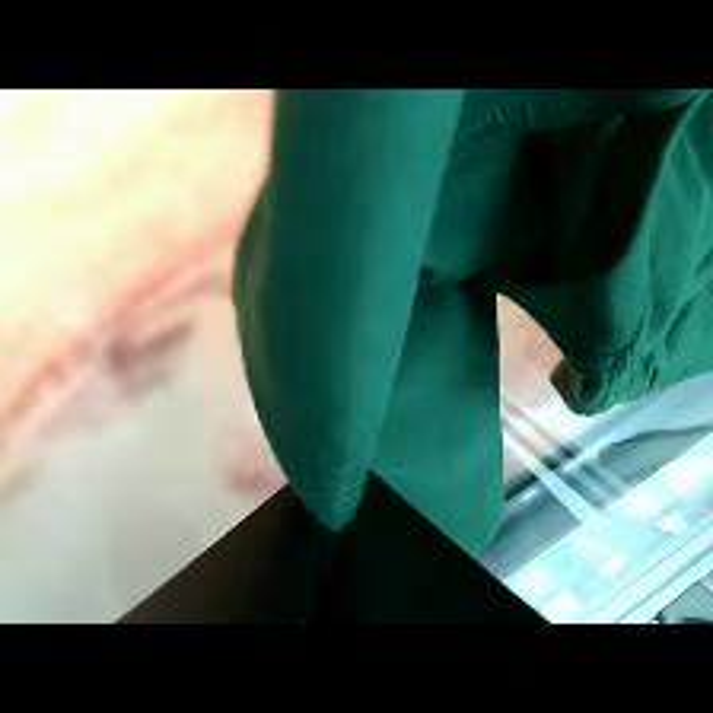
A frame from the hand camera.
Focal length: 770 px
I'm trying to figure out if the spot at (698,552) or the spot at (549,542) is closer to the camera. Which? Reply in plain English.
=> The spot at (549,542), by the look of it.
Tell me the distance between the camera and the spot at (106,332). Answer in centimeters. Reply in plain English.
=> The camera is 23.1 cm from the spot at (106,332).
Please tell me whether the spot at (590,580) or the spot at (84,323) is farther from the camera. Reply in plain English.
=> the spot at (590,580)
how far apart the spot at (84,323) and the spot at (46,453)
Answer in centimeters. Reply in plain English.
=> Roughly 4.6 cm in a straight line.
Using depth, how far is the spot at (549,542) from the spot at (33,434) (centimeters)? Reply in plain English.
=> It's about 25.0 cm.
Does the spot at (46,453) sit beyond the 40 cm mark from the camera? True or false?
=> false
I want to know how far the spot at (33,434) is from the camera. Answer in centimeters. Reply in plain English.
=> I'd say 23.7 cm.
